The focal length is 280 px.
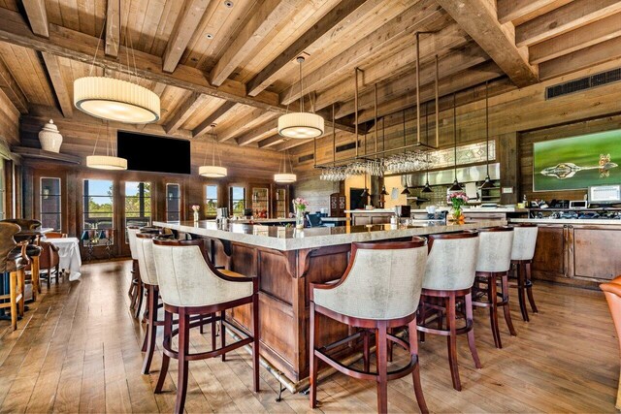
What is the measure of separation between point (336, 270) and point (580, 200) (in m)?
5.30

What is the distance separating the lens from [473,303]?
233 centimetres

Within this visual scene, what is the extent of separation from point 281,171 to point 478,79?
22.6 ft

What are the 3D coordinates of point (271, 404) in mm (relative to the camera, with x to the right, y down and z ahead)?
(-244, 1229, 1756)

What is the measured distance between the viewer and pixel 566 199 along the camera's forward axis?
5066 millimetres

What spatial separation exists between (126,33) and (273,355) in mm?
4235

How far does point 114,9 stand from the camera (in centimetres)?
303

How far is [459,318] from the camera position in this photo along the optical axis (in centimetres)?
287

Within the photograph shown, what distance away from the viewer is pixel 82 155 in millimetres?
7086

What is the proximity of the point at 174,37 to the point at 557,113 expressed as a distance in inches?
243

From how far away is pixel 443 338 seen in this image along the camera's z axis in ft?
8.55

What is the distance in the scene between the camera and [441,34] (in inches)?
149

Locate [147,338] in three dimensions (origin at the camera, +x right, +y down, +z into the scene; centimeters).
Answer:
(-137, 111, 239)

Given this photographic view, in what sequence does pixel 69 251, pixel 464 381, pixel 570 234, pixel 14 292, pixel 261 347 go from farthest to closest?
pixel 69 251 → pixel 570 234 → pixel 14 292 → pixel 261 347 → pixel 464 381

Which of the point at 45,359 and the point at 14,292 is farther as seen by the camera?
the point at 14,292

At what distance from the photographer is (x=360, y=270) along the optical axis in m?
1.46

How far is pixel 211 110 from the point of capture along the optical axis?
6711 millimetres

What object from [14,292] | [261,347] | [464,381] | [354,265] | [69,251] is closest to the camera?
[354,265]

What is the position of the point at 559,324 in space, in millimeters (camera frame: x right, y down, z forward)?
(2507, 1183, 2850)

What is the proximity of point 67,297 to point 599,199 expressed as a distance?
26.5 ft

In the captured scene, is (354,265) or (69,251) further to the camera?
(69,251)

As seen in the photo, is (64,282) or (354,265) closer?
(354,265)

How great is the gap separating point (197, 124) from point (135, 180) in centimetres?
229
